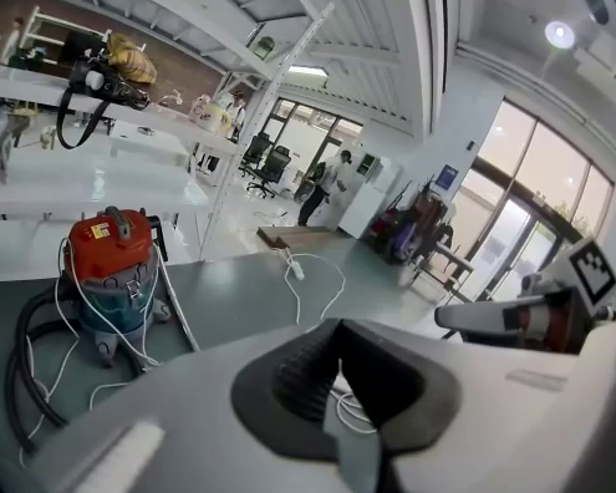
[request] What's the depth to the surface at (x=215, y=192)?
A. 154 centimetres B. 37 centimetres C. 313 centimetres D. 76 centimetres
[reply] C
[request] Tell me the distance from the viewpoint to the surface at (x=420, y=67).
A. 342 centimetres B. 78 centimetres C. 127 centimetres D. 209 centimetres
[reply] C
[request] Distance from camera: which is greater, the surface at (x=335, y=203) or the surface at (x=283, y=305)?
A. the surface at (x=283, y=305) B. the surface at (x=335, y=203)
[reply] B
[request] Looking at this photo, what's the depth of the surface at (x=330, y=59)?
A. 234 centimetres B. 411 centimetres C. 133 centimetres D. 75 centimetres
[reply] A
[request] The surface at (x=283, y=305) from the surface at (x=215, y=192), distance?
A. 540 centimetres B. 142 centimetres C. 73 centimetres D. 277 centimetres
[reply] D
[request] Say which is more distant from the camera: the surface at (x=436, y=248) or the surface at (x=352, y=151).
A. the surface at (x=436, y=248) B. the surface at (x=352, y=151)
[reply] B
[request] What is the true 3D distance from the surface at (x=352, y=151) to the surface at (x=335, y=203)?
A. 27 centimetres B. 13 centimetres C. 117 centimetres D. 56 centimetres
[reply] C
